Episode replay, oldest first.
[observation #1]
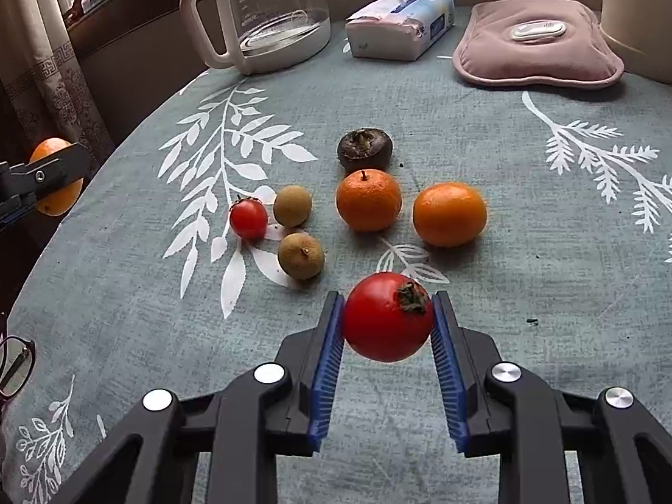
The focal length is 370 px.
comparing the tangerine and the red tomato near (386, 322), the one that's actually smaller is the red tomato.
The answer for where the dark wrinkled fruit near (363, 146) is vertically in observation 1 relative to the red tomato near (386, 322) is up.
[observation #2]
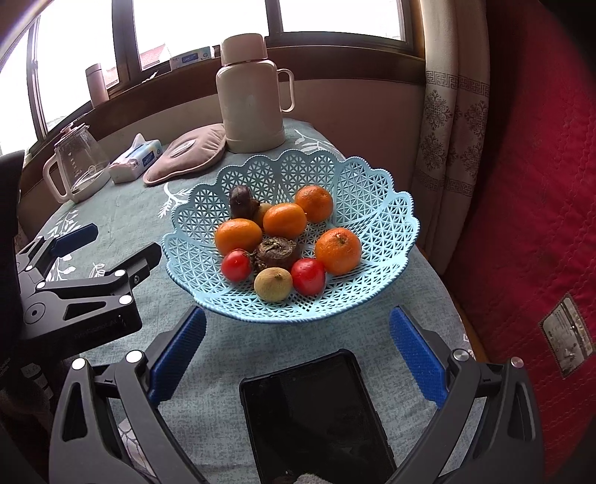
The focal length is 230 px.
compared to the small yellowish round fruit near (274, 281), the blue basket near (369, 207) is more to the right in this shot.
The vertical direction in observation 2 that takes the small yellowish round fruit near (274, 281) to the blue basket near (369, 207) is up.
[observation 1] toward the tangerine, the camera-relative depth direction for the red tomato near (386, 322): farther
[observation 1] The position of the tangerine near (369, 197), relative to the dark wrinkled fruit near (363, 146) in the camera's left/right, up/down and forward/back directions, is 7 millimetres to the right, 38 millimetres down and 47 millimetres back.
